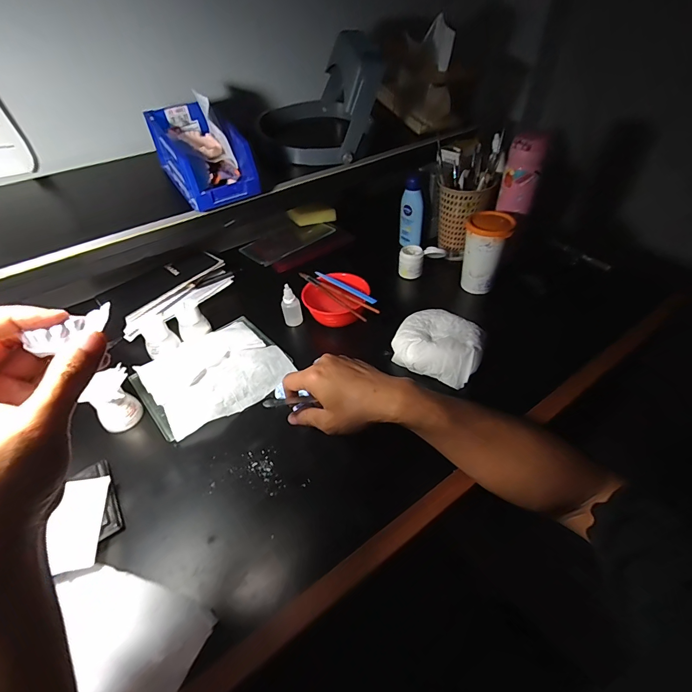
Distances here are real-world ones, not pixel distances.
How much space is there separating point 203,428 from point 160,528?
0.12m

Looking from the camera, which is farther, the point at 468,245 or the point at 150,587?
the point at 468,245

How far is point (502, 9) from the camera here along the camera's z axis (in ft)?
2.90

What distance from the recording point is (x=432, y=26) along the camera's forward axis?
2.243ft

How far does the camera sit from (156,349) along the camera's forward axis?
1.860ft

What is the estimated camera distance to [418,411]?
0.36 meters

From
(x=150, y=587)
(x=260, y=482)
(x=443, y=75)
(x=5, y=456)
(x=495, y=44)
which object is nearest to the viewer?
(x=5, y=456)

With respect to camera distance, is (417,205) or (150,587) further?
(417,205)

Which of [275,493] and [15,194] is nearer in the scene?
[275,493]

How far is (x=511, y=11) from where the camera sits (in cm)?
86.2

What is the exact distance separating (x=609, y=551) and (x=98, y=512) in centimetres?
50.3

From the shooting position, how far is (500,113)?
1.04 metres

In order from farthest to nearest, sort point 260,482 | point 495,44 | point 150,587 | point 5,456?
point 495,44 → point 260,482 → point 150,587 → point 5,456

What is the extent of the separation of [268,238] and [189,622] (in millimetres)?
699

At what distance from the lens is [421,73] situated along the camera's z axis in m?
0.73

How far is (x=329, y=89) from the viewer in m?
0.69

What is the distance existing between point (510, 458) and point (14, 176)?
2.523ft

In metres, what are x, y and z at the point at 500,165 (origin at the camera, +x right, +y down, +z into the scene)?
(0.287, -0.337, 0.673)

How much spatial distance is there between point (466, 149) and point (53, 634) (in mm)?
831

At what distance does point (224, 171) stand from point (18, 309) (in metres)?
0.44

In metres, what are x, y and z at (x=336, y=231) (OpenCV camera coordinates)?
(-0.022, -0.268, 0.847)

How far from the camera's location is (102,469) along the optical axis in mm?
426

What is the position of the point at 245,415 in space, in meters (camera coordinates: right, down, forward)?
(-0.138, 0.095, 0.494)
